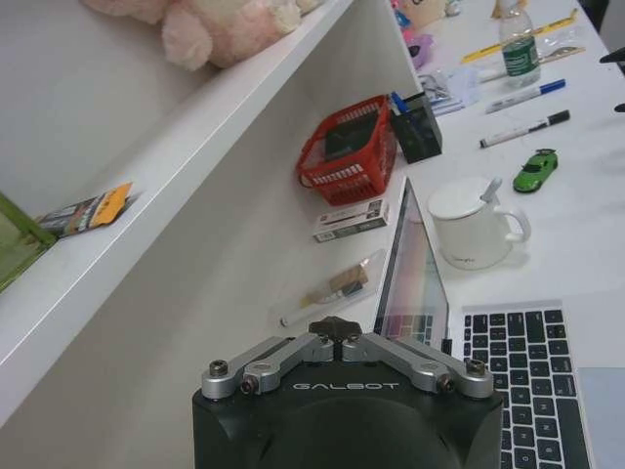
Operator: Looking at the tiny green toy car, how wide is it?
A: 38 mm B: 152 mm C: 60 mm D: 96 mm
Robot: A
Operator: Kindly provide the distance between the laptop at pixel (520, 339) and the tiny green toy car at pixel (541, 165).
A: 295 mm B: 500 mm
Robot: A
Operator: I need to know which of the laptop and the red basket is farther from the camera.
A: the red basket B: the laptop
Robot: A
